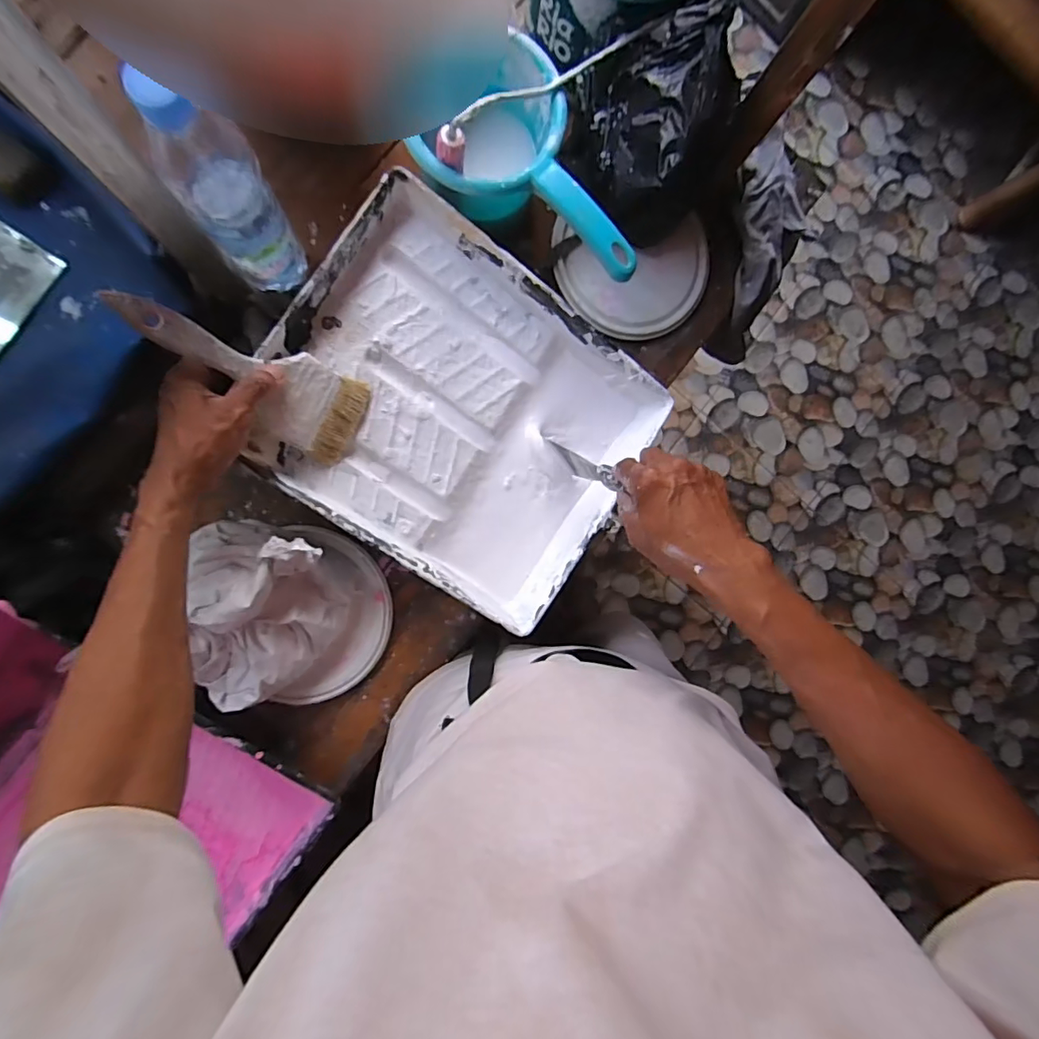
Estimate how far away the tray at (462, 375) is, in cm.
51.5
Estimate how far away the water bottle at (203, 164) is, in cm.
41.2
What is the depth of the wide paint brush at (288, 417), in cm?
42.1
